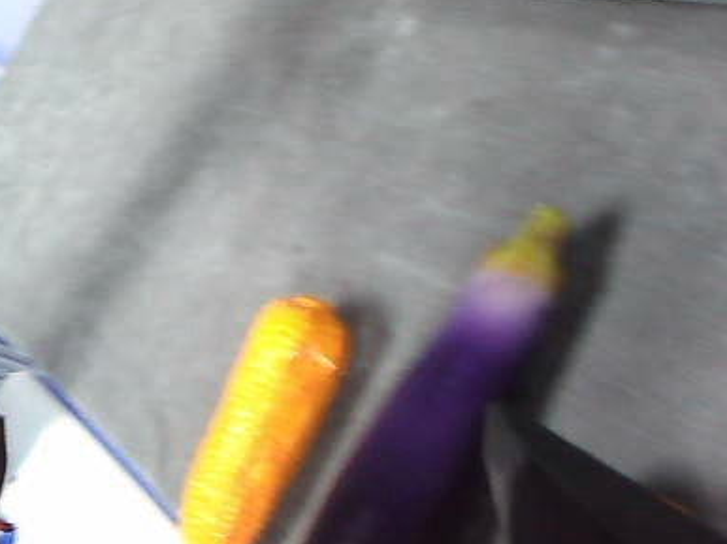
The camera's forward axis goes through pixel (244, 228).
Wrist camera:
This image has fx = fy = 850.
Q1. Report the 3D vector pointing from the gripper's fingertips to the orange corn cob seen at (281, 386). Axes: x right, y down, z forward. Units: cm.
A1. (1.5, 4.1, 25.4)

Q2. the fingertips are the origin. camera axes are x right, y down, z forward. where is the eggplant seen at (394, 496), in cm?
A2. (5.5, 7.0, 19.5)

